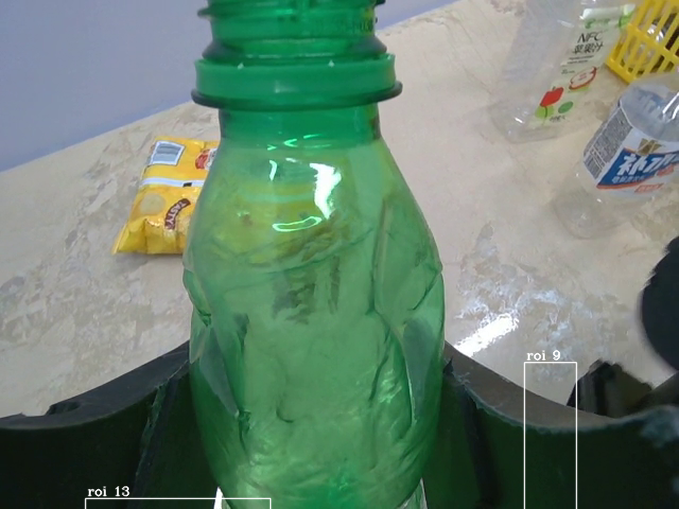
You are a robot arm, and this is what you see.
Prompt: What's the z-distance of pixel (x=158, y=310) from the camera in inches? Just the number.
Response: 16.0

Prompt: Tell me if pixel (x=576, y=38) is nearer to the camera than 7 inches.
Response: No

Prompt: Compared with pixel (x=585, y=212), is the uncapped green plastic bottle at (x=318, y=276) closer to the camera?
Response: Yes

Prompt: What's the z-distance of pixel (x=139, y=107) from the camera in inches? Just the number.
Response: 21.0

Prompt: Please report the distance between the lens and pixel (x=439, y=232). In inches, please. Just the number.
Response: 17.6

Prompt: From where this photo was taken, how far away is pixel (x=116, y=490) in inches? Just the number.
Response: 2.5

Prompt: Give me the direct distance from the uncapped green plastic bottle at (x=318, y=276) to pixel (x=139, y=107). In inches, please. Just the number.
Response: 22.3

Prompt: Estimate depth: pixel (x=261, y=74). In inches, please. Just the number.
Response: 2.7

